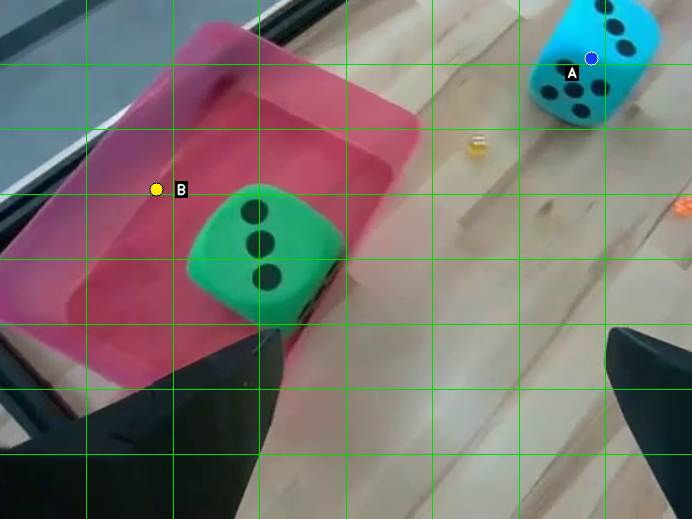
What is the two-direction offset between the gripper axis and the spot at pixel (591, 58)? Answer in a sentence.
Move 5.4 inches right and 3.3 inches up.
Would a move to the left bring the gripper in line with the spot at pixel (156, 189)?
Yes
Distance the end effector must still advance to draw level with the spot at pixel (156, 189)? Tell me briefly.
Roughly 10.8 inches ahead of the tips.
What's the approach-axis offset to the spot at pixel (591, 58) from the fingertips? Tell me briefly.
12.1 inches forward.
